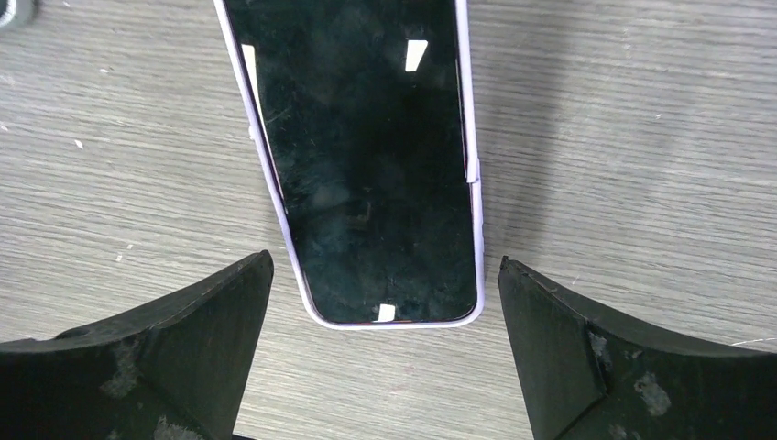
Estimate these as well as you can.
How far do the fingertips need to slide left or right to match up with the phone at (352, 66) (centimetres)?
left 0.9
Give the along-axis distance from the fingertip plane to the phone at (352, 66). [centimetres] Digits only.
3.4
